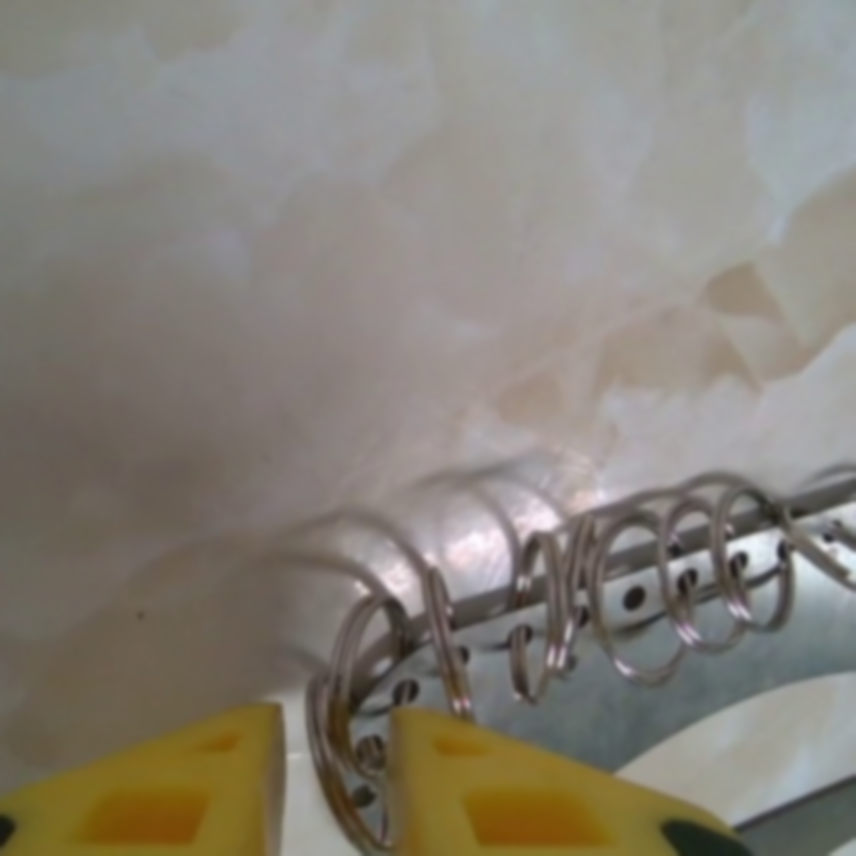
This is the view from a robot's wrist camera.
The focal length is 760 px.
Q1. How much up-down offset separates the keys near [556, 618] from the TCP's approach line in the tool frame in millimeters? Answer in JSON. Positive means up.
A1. {"up_mm": 2}

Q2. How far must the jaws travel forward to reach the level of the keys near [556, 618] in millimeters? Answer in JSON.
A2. {"result_mm": 22}

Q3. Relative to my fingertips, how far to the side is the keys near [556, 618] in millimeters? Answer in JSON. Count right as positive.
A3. {"right_mm": 33}

